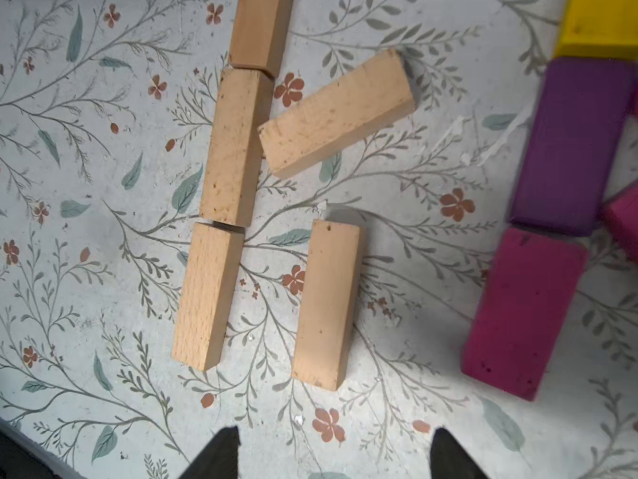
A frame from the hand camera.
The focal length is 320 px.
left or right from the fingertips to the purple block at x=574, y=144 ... right
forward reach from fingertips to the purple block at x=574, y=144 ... 65 millimeters
